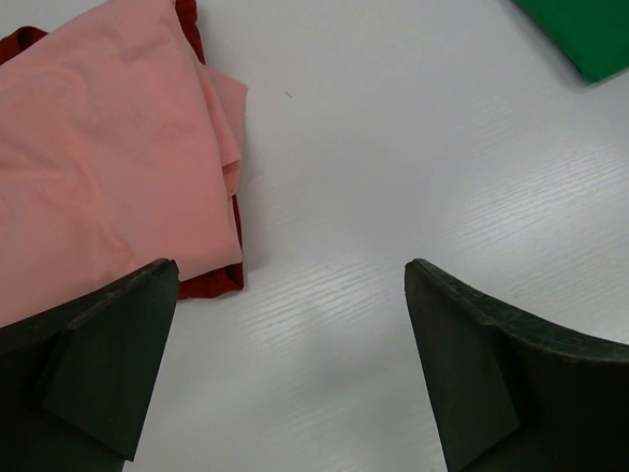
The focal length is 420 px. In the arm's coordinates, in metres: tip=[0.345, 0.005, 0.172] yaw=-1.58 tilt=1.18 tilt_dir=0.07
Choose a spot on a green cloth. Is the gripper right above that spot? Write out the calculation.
Green cloth: at (586, 0)
Spot straight below the gripper: (337, 303)
Offset right in the picture: about 0.196 m
Offset up in the picture: about 0.219 m
Picture right, in the arm's axes = (cos(yaw), sin(yaw)) = (cos(-1.58), sin(-1.58)) = (-0.009, -1.000)
Picture up, in the arm's axes = (-sin(yaw), cos(yaw)) = (1.000, -0.009)
Move = offset right * picture right + offset up * picture up = 0.196 * (-0.009, -1.000) + 0.219 * (1.000, -0.009) = (0.217, -0.198) m
New position = tip + move = (0.345, 0.005) + (0.217, -0.198) = (0.562, -0.193) m
Distance to move = sqrt(0.217^2 + (-0.198)^2) = 0.294 m
Lined up (within 0.02 m)? 0.294 >= 0.02, so no
